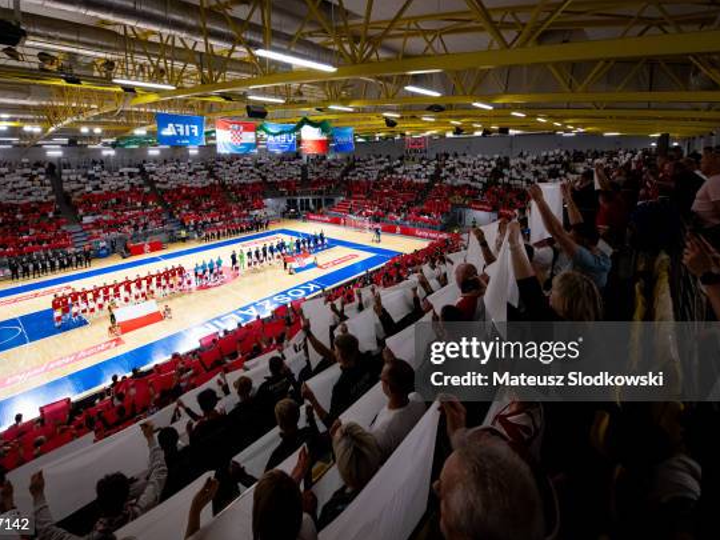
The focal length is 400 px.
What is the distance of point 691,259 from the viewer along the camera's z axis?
7.47 feet

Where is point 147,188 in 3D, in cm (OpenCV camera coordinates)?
(-1816, -694, 3321)

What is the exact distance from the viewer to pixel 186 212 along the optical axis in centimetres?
3153

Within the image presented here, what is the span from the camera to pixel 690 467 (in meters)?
1.75

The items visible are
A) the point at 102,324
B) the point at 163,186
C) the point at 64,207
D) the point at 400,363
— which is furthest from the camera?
the point at 163,186

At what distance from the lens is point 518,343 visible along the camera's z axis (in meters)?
2.69

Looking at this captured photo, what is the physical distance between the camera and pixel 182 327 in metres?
14.2

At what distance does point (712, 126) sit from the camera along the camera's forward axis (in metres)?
15.9

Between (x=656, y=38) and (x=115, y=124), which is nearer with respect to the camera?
(x=656, y=38)

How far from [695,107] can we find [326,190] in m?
32.0

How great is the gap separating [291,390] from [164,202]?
32628mm

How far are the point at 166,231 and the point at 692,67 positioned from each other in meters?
29.2

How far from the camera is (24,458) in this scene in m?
5.88

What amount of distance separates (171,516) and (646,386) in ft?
9.83

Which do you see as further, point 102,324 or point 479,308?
point 102,324

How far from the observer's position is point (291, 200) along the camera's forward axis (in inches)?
1582

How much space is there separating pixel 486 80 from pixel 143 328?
14.2m

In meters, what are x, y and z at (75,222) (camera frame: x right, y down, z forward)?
(-20.15, -3.40, 27.29)

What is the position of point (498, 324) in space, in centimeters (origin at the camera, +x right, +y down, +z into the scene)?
(101, 40, 298)

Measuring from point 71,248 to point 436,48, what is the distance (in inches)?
967

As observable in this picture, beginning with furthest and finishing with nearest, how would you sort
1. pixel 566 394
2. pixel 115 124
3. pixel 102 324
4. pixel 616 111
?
pixel 115 124
pixel 102 324
pixel 616 111
pixel 566 394

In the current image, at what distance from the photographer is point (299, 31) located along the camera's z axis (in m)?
7.33
